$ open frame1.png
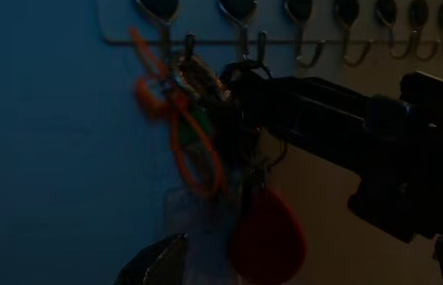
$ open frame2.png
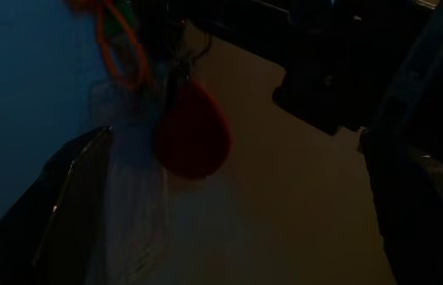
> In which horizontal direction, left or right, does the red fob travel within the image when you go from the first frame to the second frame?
left
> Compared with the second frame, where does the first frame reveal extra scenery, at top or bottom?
top
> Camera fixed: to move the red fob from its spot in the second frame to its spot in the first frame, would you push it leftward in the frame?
no
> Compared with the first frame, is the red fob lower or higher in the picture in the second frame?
higher
